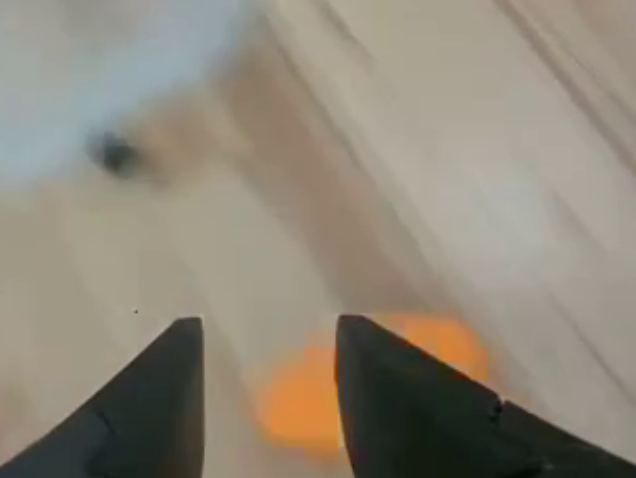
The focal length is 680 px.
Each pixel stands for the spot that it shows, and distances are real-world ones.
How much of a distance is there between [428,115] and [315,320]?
0.090 meters

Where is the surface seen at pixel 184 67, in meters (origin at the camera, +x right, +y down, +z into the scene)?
(-0.059, -0.075, 0.291)

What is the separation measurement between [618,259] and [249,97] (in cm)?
15.0

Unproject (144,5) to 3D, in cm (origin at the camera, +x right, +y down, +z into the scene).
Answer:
(-8.0, -10.8, 30.1)

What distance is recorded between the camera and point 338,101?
0.909 ft

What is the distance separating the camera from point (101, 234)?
0.915 ft

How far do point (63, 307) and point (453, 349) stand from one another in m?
0.156

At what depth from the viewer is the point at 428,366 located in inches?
3.48

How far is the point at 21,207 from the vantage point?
0.943 feet

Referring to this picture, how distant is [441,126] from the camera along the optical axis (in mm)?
268

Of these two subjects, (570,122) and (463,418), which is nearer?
(463,418)

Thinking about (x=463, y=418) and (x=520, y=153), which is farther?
(x=520, y=153)

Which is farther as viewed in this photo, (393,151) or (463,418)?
(393,151)

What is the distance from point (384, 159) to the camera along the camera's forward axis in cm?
26.9

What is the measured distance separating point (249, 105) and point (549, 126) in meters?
0.115

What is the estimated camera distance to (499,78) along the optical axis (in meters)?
0.269

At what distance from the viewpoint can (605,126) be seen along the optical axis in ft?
0.852

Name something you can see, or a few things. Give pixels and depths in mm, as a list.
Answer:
- tupperware (7,1): 314 mm
